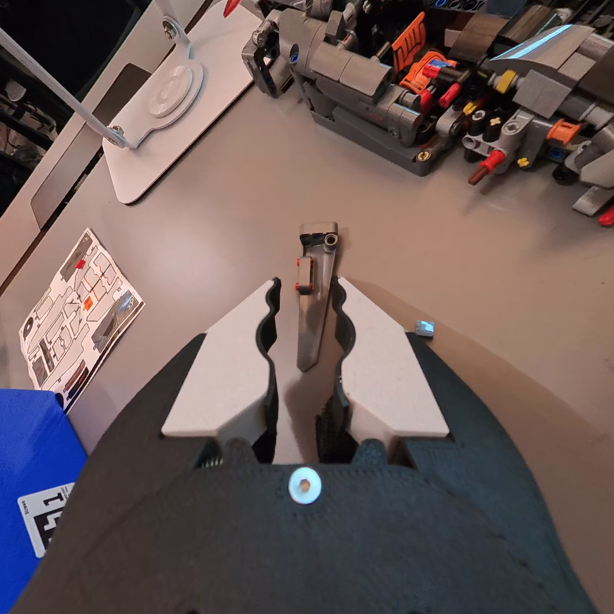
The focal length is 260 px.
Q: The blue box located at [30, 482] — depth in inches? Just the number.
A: 6.4
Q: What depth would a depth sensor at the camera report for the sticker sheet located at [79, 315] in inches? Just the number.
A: 10.1
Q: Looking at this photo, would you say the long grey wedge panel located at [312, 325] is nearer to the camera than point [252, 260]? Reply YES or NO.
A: YES.
